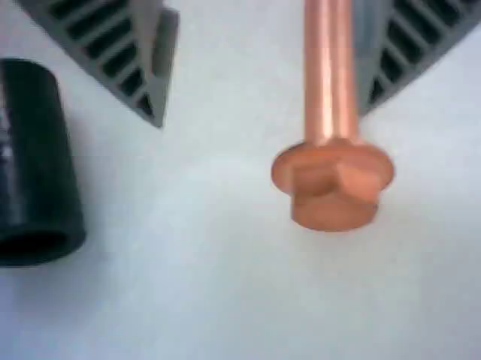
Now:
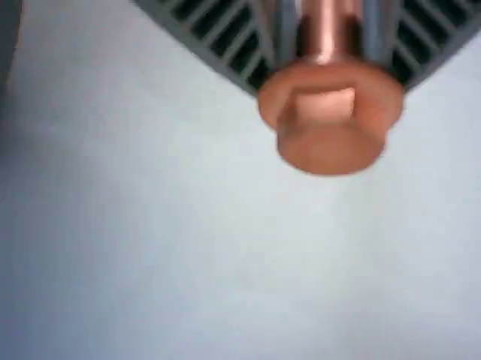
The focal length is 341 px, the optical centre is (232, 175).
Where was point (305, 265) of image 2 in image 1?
[253, 261]
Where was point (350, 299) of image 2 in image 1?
[321, 293]
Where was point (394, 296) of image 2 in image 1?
[373, 278]
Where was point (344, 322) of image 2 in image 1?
[325, 324]
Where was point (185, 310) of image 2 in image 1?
[136, 347]
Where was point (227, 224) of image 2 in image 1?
[145, 230]
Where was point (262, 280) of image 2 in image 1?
[211, 291]
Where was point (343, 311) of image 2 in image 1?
[319, 310]
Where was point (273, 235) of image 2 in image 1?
[202, 232]
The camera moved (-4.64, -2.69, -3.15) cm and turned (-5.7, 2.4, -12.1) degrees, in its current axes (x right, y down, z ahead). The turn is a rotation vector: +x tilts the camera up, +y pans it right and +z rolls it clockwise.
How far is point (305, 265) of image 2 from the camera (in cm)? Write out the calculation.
In image 1: (253, 261)
Lens distortion: small
Corrected for the turn = (253, 261) rotated by (5.7, -2.4, 12.1) degrees = (224, 227)
Parallax in x = 224 - 305 = -81 px
Pixels from centre = 224 - 232 = -8 px
Depth = (focal length * move right - pixels from centre * move ahead) / parallax = (341 * (-4.64) - (-8) * (-3.15)) / (-81) = (-1582.24 - 25.2) / (-81) = -1607.44 / (-81) = 19.8 cm
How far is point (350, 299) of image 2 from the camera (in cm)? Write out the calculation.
In image 1: (321, 293)
Lens distortion: small
Corrected for the turn = (321, 293) rotated by (5.7, -2.4, 12.1) degrees = (281, 269)
Parallax in x = 281 - 350 = -69 px
Pixels from centre = 281 - 232 = 49 px
Depth = (focal length * move right - pixels from centre * move ahead) / parallax = (341 * (-4.64) - 49 * (-3.15)) / (-69) = (-1582.24 - (-154.35)) / (-69) = -1427.89 / (-69) = 20.7 cm
